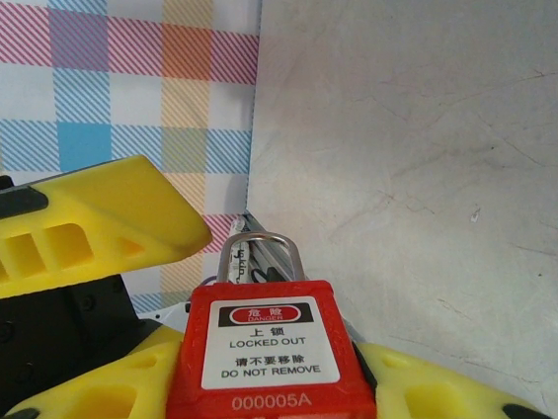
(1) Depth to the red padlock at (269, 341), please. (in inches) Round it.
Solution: From where the picture was taken, the red padlock at (269, 341) is about 3 in away.
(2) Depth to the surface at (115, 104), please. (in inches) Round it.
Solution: From where the picture was taken, the surface at (115, 104) is about 26 in away.
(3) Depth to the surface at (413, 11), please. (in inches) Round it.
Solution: From where the picture was taken, the surface at (413, 11) is about 13 in away.
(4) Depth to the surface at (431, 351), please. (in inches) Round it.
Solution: From where the picture was taken, the surface at (431, 351) is about 12 in away.
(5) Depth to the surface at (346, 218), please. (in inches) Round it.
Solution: From where the picture was taken, the surface at (346, 218) is about 17 in away.
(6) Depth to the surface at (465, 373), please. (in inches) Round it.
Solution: From where the picture was taken, the surface at (465, 373) is about 11 in away.
